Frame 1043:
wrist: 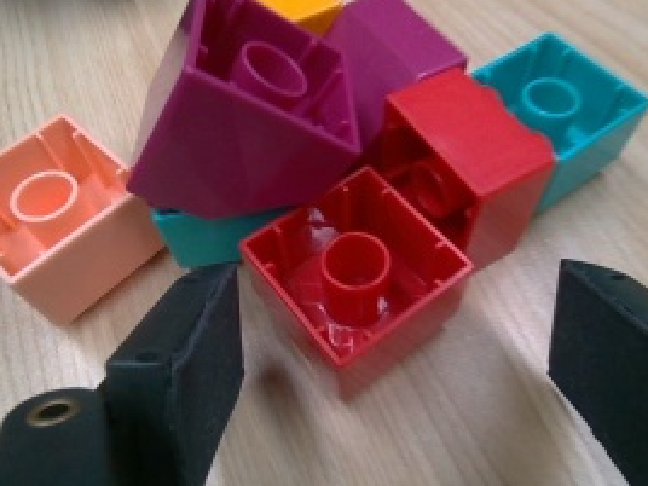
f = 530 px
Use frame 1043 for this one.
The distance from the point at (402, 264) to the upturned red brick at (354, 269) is 12 mm.
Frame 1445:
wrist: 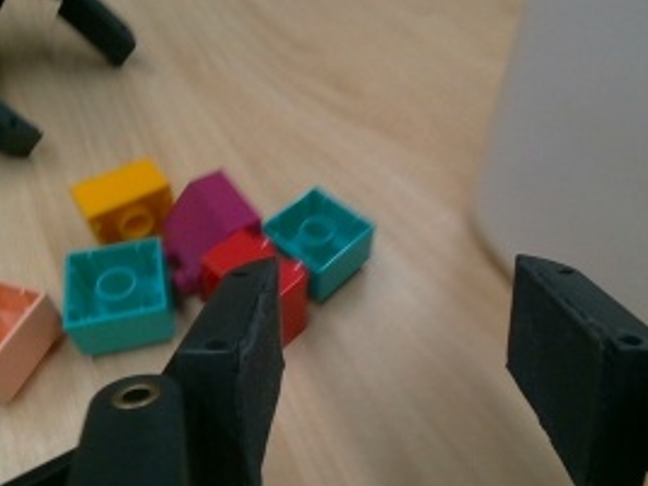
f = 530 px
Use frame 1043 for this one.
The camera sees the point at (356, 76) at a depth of 121 mm.
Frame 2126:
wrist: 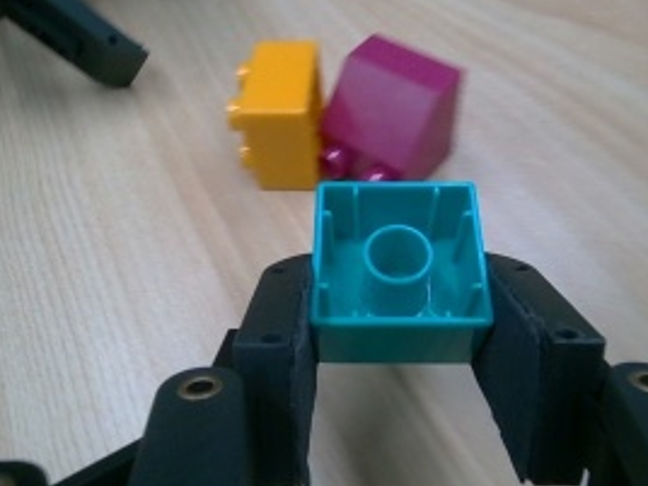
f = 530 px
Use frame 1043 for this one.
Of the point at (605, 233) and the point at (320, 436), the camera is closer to the point at (320, 436).
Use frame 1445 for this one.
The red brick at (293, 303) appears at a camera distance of 178 mm.
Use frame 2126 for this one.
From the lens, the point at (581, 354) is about 65 mm away.
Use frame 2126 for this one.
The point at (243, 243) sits 156 mm from the camera.
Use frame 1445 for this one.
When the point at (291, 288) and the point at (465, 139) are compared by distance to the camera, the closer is the point at (291, 288).
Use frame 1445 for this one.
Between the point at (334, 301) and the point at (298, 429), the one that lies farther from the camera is the point at (334, 301).
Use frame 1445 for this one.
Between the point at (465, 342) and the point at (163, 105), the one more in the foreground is the point at (465, 342).
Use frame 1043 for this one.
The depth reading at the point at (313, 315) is 107 mm.
